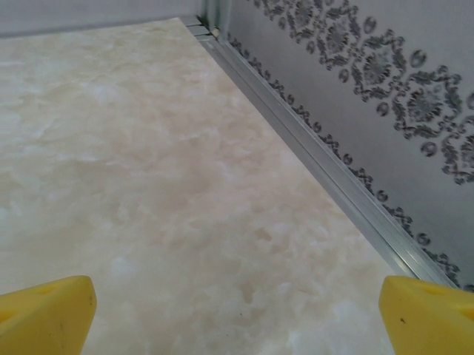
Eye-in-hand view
- Distance between end-effector fingertips and the metal frame rail at [326, 174]? Reply in plain English.
- Approximately 224 mm.
